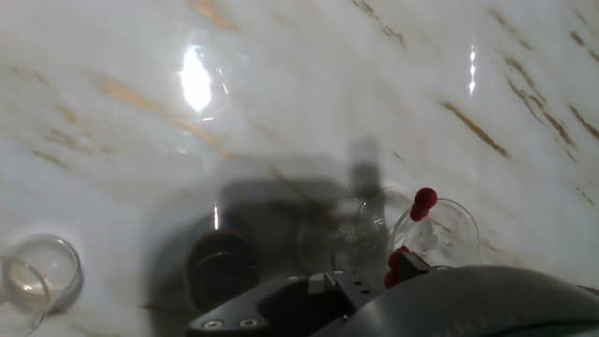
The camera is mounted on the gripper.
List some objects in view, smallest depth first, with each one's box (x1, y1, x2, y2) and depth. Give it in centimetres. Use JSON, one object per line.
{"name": "clear glass cup", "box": [0, 256, 51, 337], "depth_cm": 33.9}
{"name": "clear glass cup", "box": [9, 235, 82, 309], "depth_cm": 34.3}
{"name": "clear glass cup", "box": [388, 198, 479, 267], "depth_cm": 41.6}

